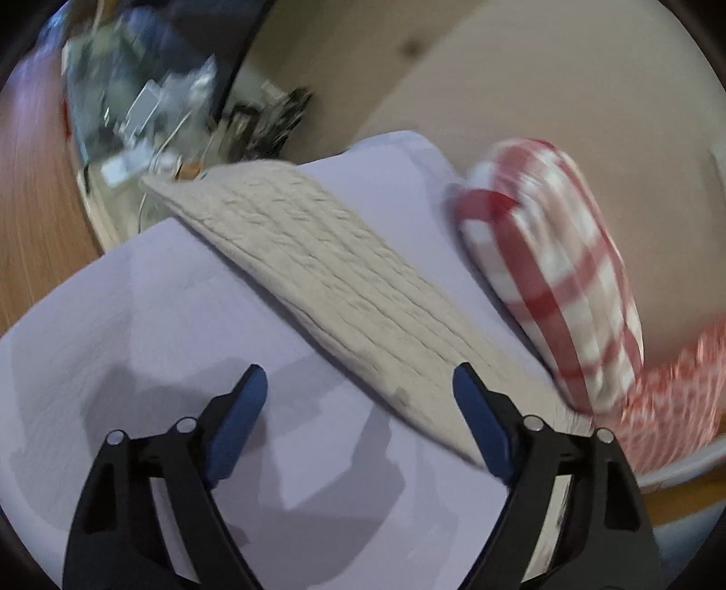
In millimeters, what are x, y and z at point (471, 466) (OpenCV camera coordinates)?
(107, 163, 223)

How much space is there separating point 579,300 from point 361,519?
304 mm

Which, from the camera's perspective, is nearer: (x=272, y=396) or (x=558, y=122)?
(x=272, y=396)

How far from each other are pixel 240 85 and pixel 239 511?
2.654 feet

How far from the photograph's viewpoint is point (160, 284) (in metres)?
0.133

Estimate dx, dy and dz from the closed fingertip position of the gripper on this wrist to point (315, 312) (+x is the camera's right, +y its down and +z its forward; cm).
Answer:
(-2.9, -2.6, 4.4)

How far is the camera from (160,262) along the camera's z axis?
5.40 inches

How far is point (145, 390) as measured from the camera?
10.9 cm

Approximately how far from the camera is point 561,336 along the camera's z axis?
0.260 m

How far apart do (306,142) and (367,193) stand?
14.16 inches

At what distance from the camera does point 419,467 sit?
0.190 metres

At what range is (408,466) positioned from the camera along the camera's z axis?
185mm

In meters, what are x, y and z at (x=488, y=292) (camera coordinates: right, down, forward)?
(0.143, -0.007, 0.295)

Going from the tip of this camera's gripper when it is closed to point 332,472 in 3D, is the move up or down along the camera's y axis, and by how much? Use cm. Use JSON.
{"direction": "down", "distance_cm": 7.5}

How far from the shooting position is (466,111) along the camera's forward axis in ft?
1.066

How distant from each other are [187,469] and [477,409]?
96 mm

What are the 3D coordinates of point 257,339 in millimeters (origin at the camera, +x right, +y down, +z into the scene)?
(-63, 24, 161)

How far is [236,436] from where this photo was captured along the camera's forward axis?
0.079 meters

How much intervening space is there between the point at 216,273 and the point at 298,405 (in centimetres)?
9.6

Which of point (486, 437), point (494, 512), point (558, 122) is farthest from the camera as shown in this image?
point (558, 122)

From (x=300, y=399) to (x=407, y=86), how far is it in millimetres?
453

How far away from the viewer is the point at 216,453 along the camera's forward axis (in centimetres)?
6.5

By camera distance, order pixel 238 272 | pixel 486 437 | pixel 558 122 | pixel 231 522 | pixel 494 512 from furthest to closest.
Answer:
pixel 558 122, pixel 494 512, pixel 238 272, pixel 231 522, pixel 486 437

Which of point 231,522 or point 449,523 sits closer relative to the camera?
point 231,522

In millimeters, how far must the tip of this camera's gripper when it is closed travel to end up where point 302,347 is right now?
59

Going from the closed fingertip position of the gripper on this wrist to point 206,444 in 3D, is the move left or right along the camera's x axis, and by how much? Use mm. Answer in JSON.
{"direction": "left", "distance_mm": 45}

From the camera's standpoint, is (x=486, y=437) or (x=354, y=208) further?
(x=354, y=208)
